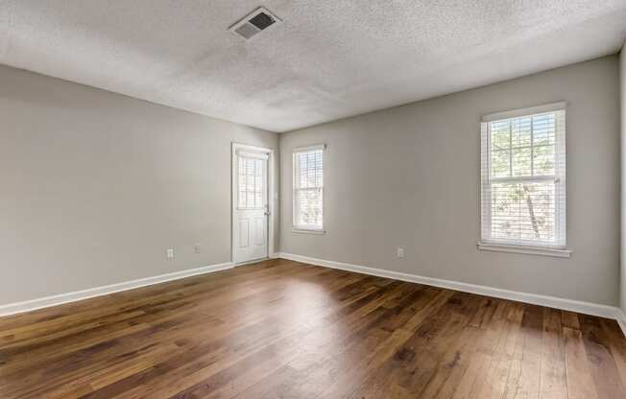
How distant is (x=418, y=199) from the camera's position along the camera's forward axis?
4.19 m

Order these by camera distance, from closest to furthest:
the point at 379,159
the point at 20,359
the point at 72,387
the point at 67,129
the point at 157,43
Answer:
the point at 72,387 → the point at 20,359 → the point at 157,43 → the point at 67,129 → the point at 379,159

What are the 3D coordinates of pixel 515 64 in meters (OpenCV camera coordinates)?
(2.13, -1.42, 3.09)

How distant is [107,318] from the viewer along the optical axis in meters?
2.93

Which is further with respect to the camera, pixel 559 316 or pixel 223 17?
pixel 559 316

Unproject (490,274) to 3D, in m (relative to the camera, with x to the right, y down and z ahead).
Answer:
(2.16, 0.92, 3.57)

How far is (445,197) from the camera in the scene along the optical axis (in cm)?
393

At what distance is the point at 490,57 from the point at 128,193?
181 inches

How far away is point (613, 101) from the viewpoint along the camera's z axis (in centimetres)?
289

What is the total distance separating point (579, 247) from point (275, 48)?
145 inches

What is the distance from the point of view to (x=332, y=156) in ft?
17.1

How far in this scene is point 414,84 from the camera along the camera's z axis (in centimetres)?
363

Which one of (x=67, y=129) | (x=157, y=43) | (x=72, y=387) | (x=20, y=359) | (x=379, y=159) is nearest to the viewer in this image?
(x=72, y=387)

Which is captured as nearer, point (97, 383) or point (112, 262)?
point (97, 383)

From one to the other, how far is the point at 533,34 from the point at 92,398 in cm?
422

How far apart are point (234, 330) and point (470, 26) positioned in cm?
331

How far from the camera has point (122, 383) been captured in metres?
1.88

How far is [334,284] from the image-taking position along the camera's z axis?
13.5 ft

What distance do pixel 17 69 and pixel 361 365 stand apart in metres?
4.49

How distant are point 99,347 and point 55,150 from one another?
2391mm

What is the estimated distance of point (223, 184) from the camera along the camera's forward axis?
5.08 metres

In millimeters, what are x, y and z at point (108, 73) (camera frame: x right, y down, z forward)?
(-2284, -1407, 3260)

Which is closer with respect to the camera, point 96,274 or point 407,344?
point 407,344
